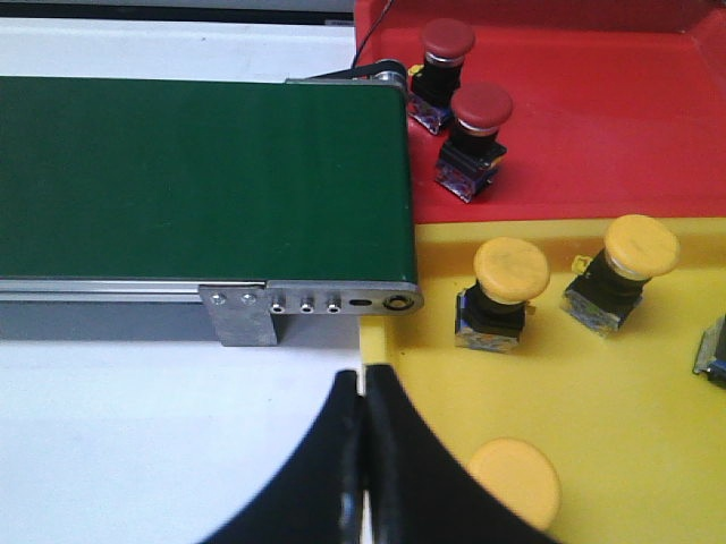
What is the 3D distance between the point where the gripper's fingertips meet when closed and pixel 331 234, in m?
0.188

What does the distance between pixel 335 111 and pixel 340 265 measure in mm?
114

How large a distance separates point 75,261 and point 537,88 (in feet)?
1.233

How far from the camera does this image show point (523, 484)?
0.224 m

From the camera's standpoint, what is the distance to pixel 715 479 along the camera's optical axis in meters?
0.298

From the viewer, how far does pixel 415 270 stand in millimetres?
290

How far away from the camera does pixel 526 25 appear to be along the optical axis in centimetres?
50.8

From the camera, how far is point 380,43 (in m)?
0.495

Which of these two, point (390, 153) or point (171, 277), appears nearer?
point (171, 277)

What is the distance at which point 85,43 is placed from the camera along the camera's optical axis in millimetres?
491

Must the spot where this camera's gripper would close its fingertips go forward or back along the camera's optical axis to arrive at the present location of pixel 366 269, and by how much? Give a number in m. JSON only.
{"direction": "forward", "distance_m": 0.170}

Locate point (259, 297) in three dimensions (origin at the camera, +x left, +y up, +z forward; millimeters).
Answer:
(51, -20, 286)

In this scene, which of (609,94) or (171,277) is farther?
(609,94)

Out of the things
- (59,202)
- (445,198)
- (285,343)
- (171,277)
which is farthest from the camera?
(445,198)

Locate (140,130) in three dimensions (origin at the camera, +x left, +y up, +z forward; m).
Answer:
(0.130, 0.076, 0.334)

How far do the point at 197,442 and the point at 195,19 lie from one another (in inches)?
15.17

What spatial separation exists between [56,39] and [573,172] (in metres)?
0.451

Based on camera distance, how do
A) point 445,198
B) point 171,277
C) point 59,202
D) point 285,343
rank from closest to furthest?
1. point 171,277
2. point 59,202
3. point 285,343
4. point 445,198

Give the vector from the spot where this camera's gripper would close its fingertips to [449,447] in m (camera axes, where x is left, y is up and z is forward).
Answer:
(-0.046, -0.071, 0.189)

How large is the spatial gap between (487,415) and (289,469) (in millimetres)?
259

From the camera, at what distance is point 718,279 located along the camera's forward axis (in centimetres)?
37.0

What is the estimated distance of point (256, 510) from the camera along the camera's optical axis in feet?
0.221

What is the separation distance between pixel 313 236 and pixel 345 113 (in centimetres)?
9.5

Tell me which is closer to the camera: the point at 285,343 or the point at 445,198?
the point at 285,343

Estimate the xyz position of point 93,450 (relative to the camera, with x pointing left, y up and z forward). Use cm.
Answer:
(14.3, -10.3, 30.3)

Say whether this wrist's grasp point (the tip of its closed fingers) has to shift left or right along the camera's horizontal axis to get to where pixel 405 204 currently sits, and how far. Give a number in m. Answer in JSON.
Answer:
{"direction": "right", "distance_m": 0.023}

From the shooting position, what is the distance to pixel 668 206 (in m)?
0.376
